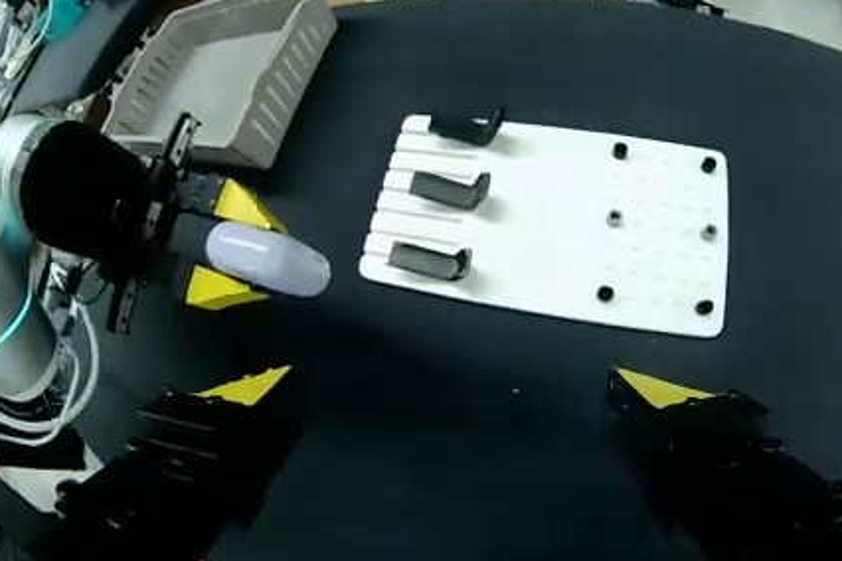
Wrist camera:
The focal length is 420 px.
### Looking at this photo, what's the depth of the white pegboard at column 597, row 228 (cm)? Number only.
31.4

